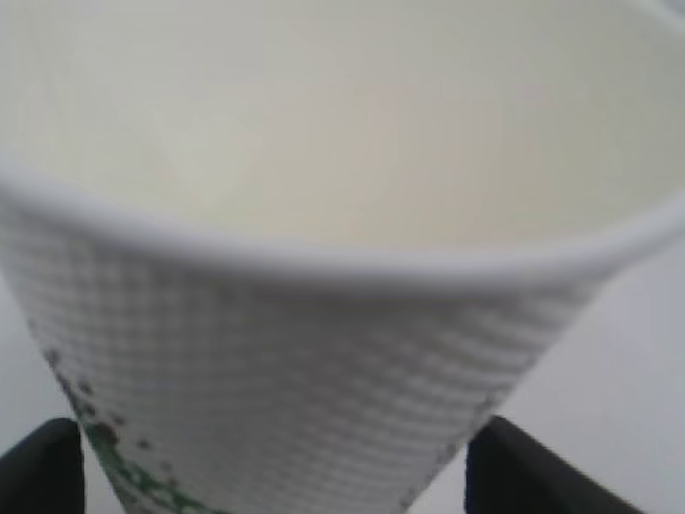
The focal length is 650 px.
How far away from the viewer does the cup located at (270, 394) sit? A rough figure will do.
6 centimetres
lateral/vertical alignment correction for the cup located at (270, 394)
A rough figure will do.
left 0 centimetres, up 4 centimetres
